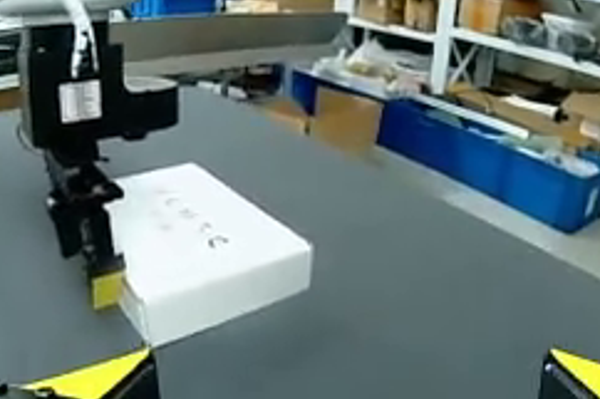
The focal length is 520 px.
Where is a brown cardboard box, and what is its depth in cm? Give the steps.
Location: (345, 120)
Opposite edges: (316, 112), (378, 131)
Size in the image = sqrt((378 - 316)**2 + (131 - 112)**2) = 65 px
Physical size ~ 29.3 cm
Distance = focal length * physical size / size in the image = 520 * 29.3 / 65 = 234.4 cm
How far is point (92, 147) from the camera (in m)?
0.313
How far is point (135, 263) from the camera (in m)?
0.348
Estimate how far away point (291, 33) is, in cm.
243.0
